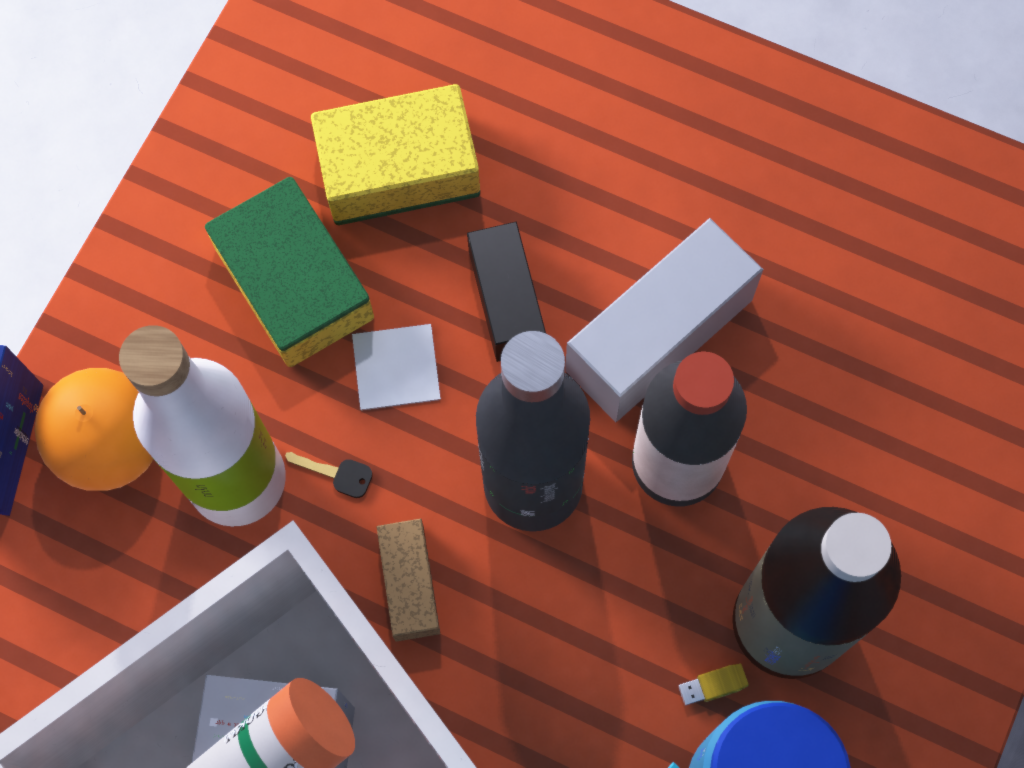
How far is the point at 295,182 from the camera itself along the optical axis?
100.7cm

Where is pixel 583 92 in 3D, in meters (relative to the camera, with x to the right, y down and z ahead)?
(0.047, -0.190, 1.065)

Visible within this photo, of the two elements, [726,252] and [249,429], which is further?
[726,252]

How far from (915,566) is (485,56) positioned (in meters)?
0.426

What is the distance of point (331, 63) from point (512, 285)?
0.210 m

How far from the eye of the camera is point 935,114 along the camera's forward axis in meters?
1.057

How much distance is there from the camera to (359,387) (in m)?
1.003

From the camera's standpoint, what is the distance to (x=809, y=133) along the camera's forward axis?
1.054 metres

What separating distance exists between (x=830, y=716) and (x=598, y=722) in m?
0.134

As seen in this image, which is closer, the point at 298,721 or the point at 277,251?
the point at 298,721

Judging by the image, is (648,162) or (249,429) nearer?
(249,429)

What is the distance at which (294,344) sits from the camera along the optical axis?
0.978m

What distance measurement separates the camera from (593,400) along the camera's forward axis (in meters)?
1.001

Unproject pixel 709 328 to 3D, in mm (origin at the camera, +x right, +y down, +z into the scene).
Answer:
(119, -33, 985)

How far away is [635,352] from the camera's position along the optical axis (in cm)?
95.2

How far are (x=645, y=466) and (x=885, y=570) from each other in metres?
0.188

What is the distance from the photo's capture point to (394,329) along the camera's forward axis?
3.326 feet
